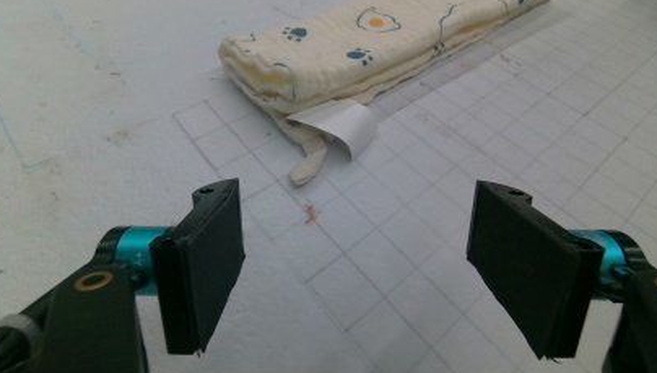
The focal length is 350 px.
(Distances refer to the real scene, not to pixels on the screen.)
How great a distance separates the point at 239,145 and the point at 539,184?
15.4 cm

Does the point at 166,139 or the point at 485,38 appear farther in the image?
the point at 485,38

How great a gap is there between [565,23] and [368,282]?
0.285 metres

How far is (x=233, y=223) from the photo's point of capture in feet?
0.304

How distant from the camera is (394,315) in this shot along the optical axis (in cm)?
13.6

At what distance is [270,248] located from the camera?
14.8cm

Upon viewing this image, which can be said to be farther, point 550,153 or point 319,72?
point 550,153

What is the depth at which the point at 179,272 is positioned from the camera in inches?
2.66

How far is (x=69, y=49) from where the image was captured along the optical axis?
0.719ft

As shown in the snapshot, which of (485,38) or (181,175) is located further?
(485,38)

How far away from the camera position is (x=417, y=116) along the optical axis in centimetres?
20.5

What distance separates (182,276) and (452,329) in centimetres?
10.7

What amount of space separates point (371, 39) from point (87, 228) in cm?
17.6

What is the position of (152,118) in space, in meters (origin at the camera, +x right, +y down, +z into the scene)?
(-0.095, -0.037, 0.188)

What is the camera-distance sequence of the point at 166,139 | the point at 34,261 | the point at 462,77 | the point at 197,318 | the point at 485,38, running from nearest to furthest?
the point at 197,318 < the point at 34,261 < the point at 166,139 < the point at 462,77 < the point at 485,38

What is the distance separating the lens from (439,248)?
0.508 ft

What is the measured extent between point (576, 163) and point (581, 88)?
74 millimetres

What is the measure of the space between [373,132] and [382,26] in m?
0.079

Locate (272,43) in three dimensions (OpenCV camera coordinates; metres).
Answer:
(-0.032, -0.081, 0.200)

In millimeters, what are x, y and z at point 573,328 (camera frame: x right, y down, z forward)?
(48, 28, 70)

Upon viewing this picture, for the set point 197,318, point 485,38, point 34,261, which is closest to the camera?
point 197,318

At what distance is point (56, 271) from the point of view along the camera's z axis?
0.135 m

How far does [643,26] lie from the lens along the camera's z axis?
292mm
